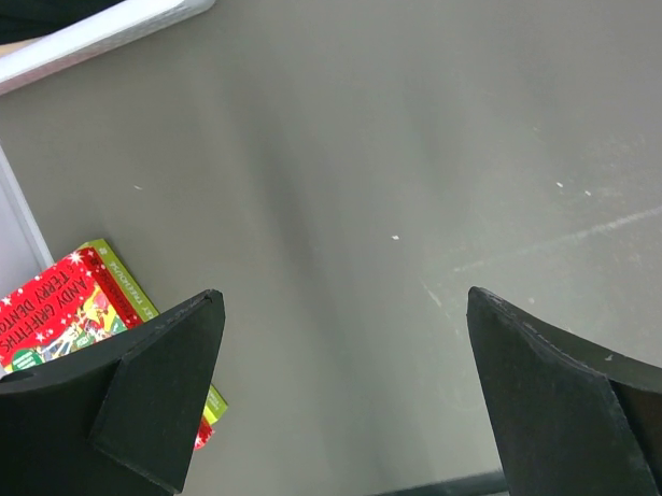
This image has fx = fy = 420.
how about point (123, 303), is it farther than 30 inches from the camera no
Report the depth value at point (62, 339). 14.4 inches
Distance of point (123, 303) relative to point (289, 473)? 8.8 inches
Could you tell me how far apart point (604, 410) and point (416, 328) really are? 11.4 inches
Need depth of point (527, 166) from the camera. 12.3 inches
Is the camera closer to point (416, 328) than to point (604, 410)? no
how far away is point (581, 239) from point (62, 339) 17.2 inches
